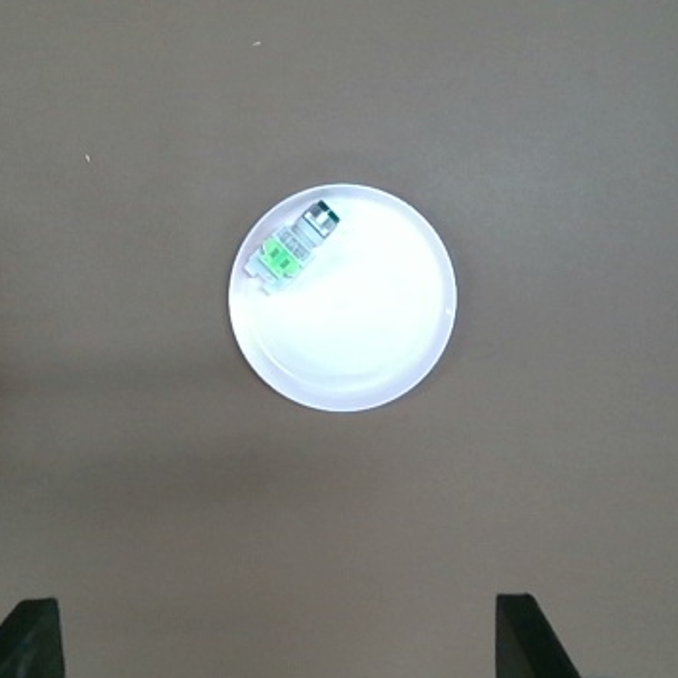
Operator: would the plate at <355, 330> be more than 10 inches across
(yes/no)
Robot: no
